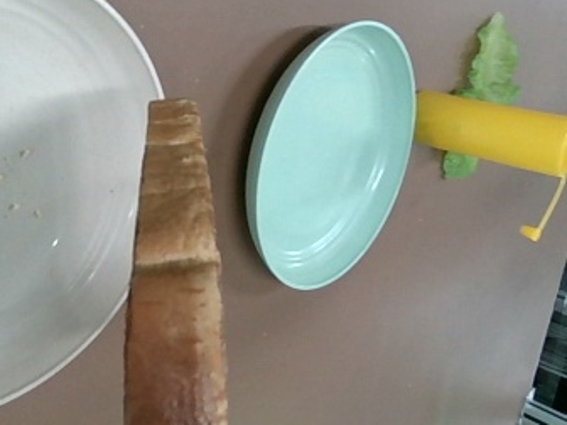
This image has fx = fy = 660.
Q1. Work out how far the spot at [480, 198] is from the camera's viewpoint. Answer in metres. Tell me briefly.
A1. The camera sees the spot at [480, 198] at a depth of 0.859 m.

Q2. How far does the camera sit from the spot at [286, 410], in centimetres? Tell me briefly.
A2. Along the camera's viewing axis, the spot at [286, 410] is 59.8 cm out.

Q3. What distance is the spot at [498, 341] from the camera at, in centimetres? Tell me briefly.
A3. The camera sees the spot at [498, 341] at a depth of 115.1 cm.

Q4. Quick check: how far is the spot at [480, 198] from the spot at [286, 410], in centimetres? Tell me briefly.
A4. Taking depth into account, the spot at [480, 198] and the spot at [286, 410] are 40.9 cm apart.

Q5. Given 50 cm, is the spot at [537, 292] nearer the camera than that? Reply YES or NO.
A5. NO.

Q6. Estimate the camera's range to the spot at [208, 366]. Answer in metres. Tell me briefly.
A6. The spot at [208, 366] is at a depth of 0.108 m.

